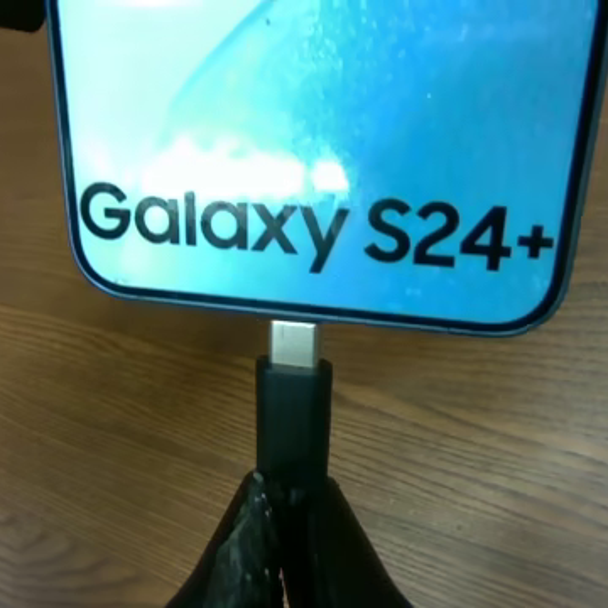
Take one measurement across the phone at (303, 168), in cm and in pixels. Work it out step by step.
Actual span ≈ 7.0 cm
Endpoints: (63, 168), (588, 168)
Span in pixels = 588 - 63 = 525 px
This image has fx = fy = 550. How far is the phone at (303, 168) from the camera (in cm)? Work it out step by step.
Depth = focal length × actual span / span in pixels = 550 × 7.0 / 525 = 7.3 cm
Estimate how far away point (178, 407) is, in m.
0.414
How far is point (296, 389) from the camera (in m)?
0.084
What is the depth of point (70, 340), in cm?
47.7
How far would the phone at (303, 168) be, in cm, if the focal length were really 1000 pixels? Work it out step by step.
Depth = focal length × actual span / span in pixels = 1000 × 7.0 / 525 = 13.3 cm
